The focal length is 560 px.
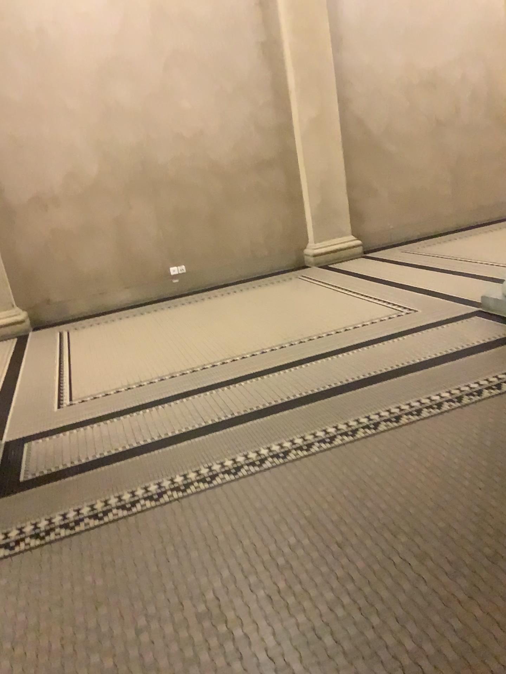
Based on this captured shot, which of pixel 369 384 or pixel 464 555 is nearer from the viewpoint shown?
pixel 464 555

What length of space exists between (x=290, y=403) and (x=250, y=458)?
2.26 ft

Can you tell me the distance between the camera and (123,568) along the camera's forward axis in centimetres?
212

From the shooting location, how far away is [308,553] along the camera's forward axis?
2.04m

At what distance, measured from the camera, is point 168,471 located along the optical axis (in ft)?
9.06

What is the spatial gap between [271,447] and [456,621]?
1280mm

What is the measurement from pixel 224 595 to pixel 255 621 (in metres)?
0.17

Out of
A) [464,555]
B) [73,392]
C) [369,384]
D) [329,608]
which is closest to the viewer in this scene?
[329,608]

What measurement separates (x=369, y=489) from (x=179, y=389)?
183cm

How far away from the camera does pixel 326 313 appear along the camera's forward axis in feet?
16.2

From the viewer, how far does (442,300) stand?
4676 mm

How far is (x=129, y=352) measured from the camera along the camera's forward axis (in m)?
4.83

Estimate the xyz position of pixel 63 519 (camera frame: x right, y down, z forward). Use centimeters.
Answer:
(-85, 85, 252)

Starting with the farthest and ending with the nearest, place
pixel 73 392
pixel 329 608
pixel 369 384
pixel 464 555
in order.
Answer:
1. pixel 73 392
2. pixel 369 384
3. pixel 464 555
4. pixel 329 608

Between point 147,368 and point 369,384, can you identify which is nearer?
point 369,384

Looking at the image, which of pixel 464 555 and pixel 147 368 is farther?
pixel 147 368

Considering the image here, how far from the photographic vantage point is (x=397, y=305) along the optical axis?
15.6 feet

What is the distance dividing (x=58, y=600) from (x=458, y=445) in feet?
5.89

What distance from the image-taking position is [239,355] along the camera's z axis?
434 centimetres

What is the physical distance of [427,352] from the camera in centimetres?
372

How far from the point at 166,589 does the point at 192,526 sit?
365 mm

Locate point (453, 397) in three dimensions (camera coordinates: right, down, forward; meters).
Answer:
(1.10, 0.37, 3.05)

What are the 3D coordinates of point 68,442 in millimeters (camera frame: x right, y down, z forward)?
(-1069, 658, 3266)
